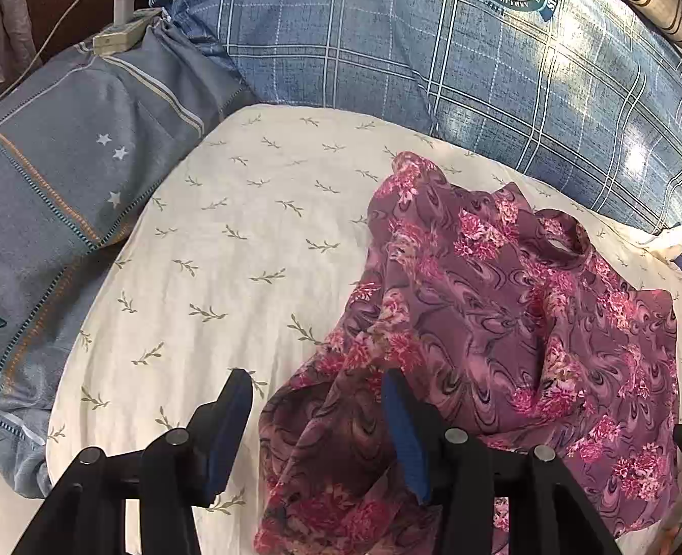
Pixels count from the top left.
<question>Which one is less deep in the scene, point 538,318 or point 220,516? Reply in plain English.</question>
<answer>Depth-wise, of point 538,318 and point 220,516, the nearer is point 220,516.</answer>
<question>distance camera the blouse located at 509,348
Reply in plain English.</question>
<answer>From where the picture was taken, the blouse located at 509,348 is about 173 mm away.</answer>
<question>Of point 133,228 and point 260,395, which sits deeper in the scene? Reply in plain English.</question>
<answer>In terms of distance to the camera, between point 133,228 and point 260,395 the larger belongs to point 133,228.</answer>
<question>Which is the more faraway one, point 456,124 or point 556,419? Reply in plain English.</question>
<answer>Between point 456,124 and point 556,419, the more distant from the lens is point 456,124.</answer>
<question>Find the depth of point 226,536. Reply in plain English.</question>
<answer>Seen from the camera, point 226,536 lies at a depth of 118 mm.</answer>
<question>Estimate, in the real 3D scene, the distance from the blouse located at 509,348 to point 538,318. Reply in plain English.</question>
<answer>A straight line from the blouse located at 509,348 to point 538,318 would be 55 mm long.</answer>
